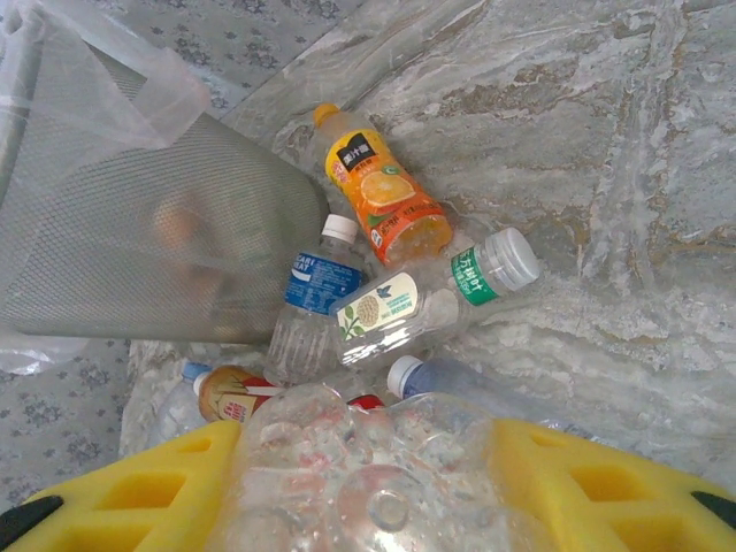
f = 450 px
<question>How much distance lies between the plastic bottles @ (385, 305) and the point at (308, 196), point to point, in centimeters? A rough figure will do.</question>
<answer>18 centimetres</answer>
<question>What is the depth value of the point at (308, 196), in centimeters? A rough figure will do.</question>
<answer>46 centimetres</answer>
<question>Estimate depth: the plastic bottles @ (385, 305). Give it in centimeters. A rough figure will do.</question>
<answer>33 centimetres</answer>
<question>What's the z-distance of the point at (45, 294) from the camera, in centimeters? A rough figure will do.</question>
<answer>30 centimetres</answer>
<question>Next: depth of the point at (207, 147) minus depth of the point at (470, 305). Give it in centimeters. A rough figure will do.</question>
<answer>5 centimetres</answer>
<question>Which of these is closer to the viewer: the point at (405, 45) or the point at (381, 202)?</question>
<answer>The point at (381, 202)</answer>
